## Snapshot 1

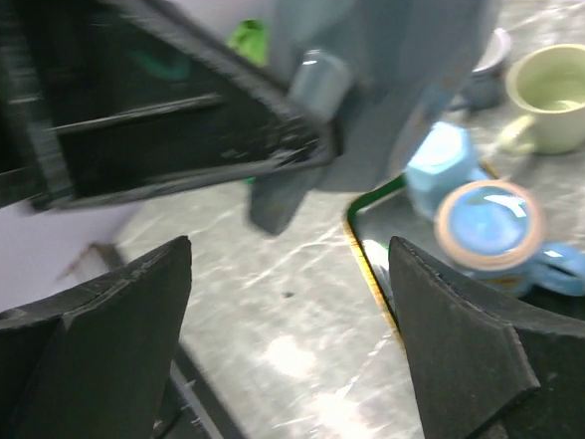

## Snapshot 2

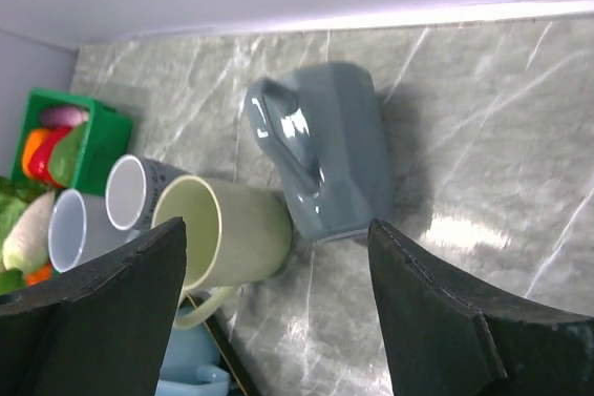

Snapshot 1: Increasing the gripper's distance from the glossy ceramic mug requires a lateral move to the left.
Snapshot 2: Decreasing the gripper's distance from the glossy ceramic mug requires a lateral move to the left.
